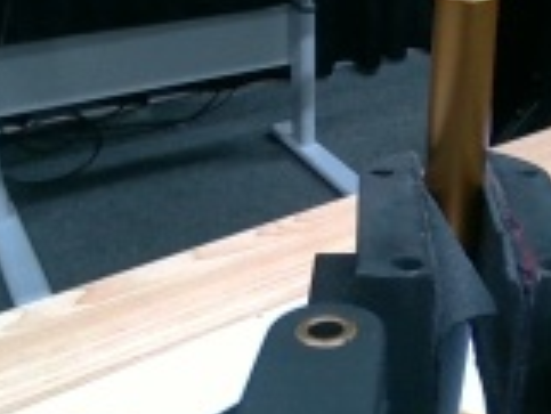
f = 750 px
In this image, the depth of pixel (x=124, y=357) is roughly 40.6 centimeters.
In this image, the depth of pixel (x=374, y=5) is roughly 228.3 centimeters.
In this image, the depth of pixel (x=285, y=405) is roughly 6.2 centimeters.
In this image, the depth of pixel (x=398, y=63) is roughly 253.8 centimeters.
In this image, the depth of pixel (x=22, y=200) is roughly 181.5 centimeters.
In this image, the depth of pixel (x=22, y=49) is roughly 159.0 centimeters.
